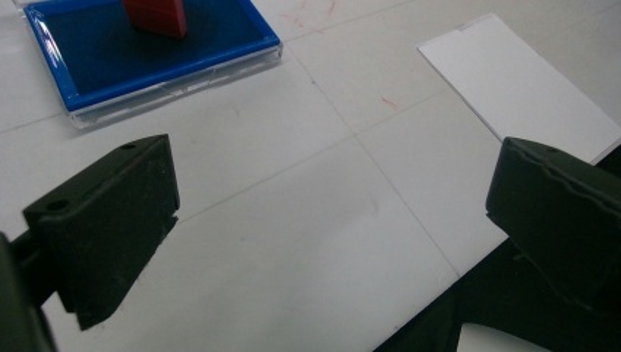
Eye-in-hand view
**Question:** I want to know how far pixel (x=403, y=317) is from the camera. I need it in millimeters.
**Answer:** 167 mm

**Question:** farther from camera: pixel (x=421, y=18) or pixel (x=148, y=333)?
**Answer:** Pixel (x=421, y=18)

**Question:** Depth to pixel (x=324, y=145), please. I need it in millimeters.
**Answer:** 205 mm

**Question:** how far away is pixel (x=437, y=280) from the camera in this shot
I need it in millimeters.
**Answer:** 180 mm

**Question:** Find the distance between pixel (x=481, y=35) and the camera. I need it in millimeters.
**Answer:** 282 mm

**Question:** How far is pixel (x=340, y=22) from where the picture was taken, in millimeters?
**Answer:** 260 mm

